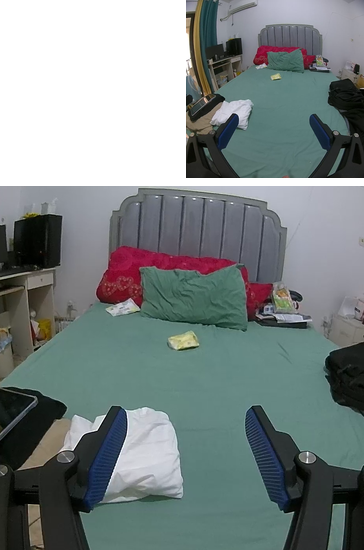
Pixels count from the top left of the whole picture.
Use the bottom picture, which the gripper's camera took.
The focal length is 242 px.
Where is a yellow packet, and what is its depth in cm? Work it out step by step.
Location: (183, 341)
Edge pixels: (169, 346), (197, 338)
Size in pixels = sqrt((197 - 169)**2 + (346 - 338)**2) = 29 px
Real size ~ 12.5 cm
Distance from the camera = focal length * real size / size in pixels = 242 * 12.5 / 29 = 104.3 cm
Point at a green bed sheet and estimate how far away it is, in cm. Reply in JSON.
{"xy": [221, 380], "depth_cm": 78.2}
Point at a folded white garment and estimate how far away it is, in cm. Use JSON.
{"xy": [146, 454], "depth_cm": 39.8}
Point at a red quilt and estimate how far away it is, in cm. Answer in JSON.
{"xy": [119, 274], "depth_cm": 153.0}
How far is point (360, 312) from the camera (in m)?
1.990
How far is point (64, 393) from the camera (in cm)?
62.8
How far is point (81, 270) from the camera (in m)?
1.933
